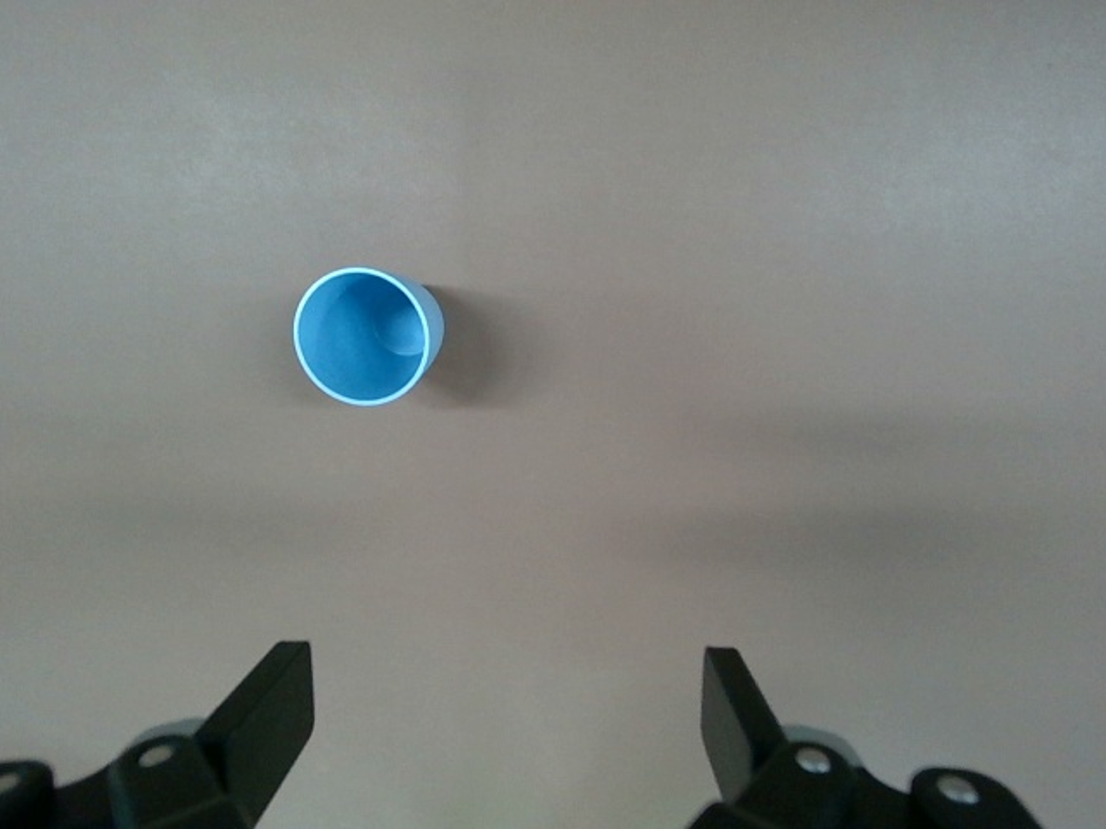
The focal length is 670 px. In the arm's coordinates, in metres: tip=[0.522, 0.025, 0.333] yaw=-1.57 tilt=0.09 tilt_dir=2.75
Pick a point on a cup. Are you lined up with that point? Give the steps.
Cup: pixel (367, 337)
Spot straight below the gripper: (553, 408)
Offset right in the picture ≈ -0.131 m
Offset up in the picture ≈ 0.054 m
Picture right, in the arm's axes = (cos(yaw), sin(yaw)) = (cos(-1.57), sin(-1.57)) = (0.001, -1.000)
Picture up, in the arm's axes = (-sin(yaw), cos(yaw)) = (1.000, 0.001)
Move = offset right * picture right + offset up * picture up = -0.131 * (0.001, -1.000) + 0.054 * (1.000, 0.001) = (0.054, 0.131) m
New position = tip + move = (0.522, 0.025) + (0.054, 0.131) = (0.576, 0.156) m
Distance to move = sqrt(0.054^2 + 0.131^2) = 0.142 m
Lined up (within 0.02 m)? 0.142 >= 0.02, so no
